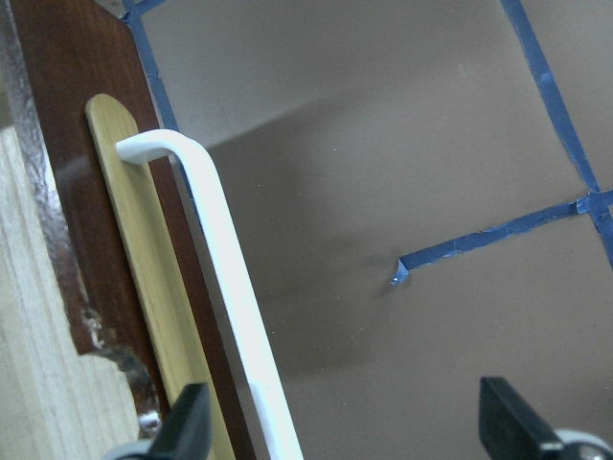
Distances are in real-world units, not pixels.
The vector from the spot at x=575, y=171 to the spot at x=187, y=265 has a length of 22.4 cm.
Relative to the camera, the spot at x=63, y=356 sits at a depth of 20.9 cm.
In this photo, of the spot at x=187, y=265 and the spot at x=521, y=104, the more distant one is the spot at x=521, y=104.
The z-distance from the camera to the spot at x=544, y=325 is 26.5 cm.
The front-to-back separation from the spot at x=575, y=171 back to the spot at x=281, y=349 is 5.0 cm.
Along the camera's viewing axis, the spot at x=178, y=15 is 32.4 cm out.
